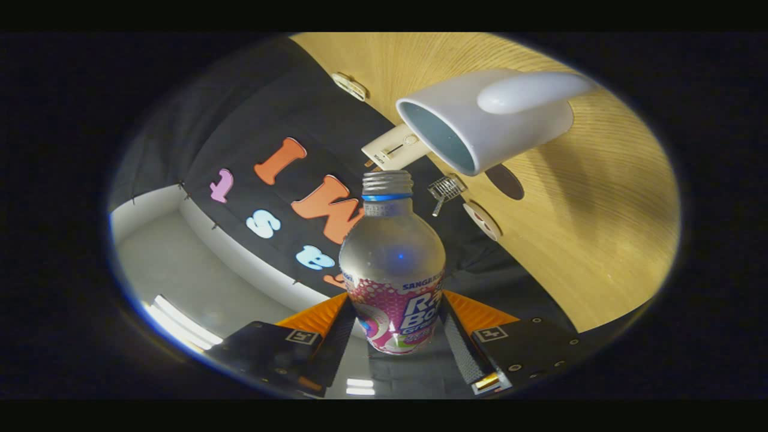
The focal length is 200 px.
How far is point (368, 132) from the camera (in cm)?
78.0
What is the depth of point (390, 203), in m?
0.102
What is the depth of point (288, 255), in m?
1.109
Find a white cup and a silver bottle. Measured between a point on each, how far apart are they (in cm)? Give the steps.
White cup: at (476, 132), depth ≈ 8.7 cm
Silver bottle: at (393, 251), depth ≈ 9.7 cm
Difference across the image ≈ 8.4 cm
Depth difference = 9.7 − 8.7 = 1.0 cm
Total distance = √(difference across the image² + depth difference²) = √(8.4² + 1.0²) = 8.5 cm
